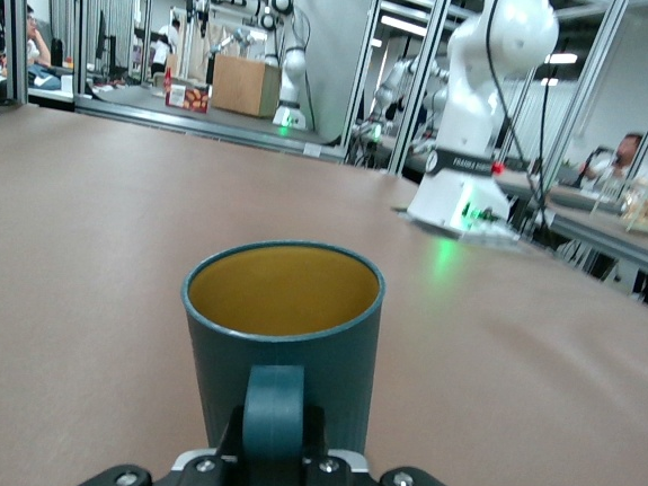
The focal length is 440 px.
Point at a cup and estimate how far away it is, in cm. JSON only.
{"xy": [284, 312], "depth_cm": 20.0}
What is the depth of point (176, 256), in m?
0.470
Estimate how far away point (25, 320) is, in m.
0.308
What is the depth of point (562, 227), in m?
1.557
